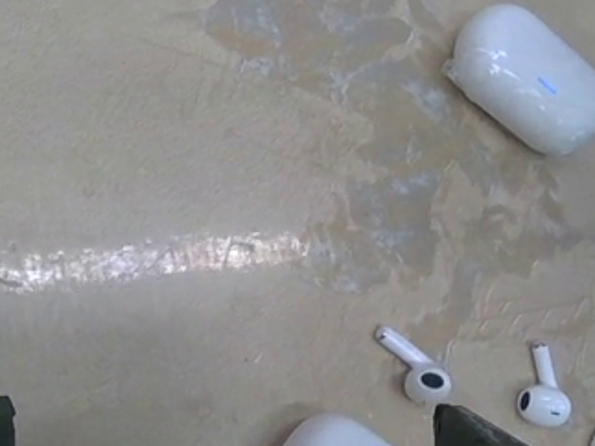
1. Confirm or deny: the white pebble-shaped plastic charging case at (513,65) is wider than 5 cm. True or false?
False
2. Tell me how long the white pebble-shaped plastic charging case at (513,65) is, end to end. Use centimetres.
The maximum extent of the white pebble-shaped plastic charging case at (513,65) is roughly 6.4 cm.
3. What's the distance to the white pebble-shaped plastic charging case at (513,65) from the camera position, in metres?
The camera sees the white pebble-shaped plastic charging case at (513,65) at a depth of 0.258 m.
